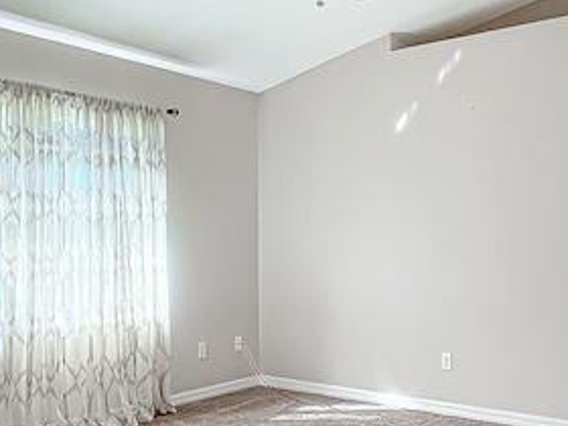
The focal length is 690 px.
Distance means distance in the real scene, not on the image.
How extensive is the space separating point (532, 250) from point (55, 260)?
313 centimetres

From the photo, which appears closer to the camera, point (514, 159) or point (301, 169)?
point (514, 159)

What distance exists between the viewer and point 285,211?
5.85m

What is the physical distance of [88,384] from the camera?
4.46 metres

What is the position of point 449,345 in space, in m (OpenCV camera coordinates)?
(1.19, 0.96, 4.95)

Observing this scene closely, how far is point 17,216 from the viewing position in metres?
4.13

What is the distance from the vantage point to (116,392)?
182 inches

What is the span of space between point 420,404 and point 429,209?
1437 millimetres

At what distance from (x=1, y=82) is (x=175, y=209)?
5.34 feet

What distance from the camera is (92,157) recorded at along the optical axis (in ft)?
15.0

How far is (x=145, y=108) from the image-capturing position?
4.96 metres

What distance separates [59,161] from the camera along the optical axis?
173 inches

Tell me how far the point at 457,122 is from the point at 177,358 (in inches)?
107

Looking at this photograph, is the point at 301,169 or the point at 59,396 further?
the point at 301,169

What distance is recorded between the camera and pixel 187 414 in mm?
4896

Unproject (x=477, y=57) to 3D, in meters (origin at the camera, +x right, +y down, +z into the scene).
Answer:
(1.35, -1.08, 4.90)

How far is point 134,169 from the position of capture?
191 inches

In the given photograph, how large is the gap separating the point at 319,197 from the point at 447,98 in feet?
4.24

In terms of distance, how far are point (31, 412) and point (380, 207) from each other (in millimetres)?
2876

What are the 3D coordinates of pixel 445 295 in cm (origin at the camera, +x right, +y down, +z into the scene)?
(116, 60, 498)
